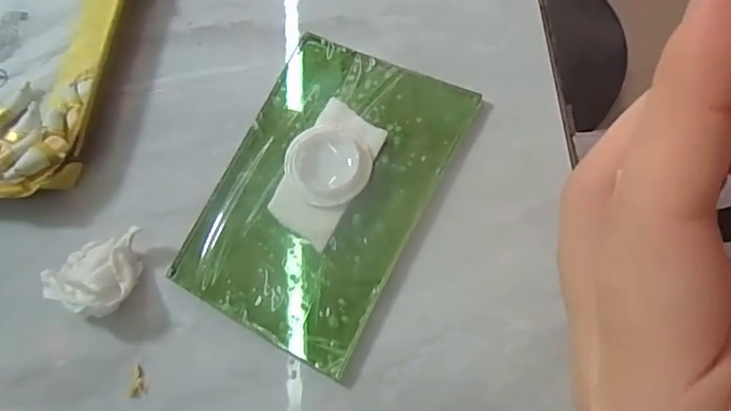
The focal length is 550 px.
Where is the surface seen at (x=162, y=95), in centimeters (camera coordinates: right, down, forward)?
(-7.5, -4.1, 20.6)

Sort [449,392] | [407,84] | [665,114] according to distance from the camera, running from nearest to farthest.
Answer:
[665,114]
[449,392]
[407,84]

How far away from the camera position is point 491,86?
197 mm

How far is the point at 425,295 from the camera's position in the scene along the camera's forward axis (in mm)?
172

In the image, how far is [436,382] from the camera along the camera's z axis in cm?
16.6

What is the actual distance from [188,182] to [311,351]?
0.07 metres

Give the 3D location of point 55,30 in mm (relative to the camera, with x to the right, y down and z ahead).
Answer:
(-119, -68, 214)

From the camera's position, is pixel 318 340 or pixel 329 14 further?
pixel 329 14

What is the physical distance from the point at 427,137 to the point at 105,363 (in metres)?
0.13

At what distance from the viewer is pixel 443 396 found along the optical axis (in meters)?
0.16

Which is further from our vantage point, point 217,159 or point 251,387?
point 217,159

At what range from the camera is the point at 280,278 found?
17.5 cm

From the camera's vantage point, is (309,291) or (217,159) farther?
(217,159)

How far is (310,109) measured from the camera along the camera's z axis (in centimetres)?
19.3

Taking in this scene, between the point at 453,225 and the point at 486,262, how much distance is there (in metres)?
0.02

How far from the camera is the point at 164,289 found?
0.18m

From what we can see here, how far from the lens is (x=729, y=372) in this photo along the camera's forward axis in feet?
0.28

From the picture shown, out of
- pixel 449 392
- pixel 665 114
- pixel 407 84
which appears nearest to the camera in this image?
pixel 665 114

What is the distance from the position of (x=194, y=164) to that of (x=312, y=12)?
73 mm

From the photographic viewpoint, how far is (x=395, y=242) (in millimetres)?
177

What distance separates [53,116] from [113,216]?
43 millimetres

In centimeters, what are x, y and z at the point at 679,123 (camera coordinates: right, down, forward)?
(4.8, -1.2, 8.4)

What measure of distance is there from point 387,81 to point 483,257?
0.07 m
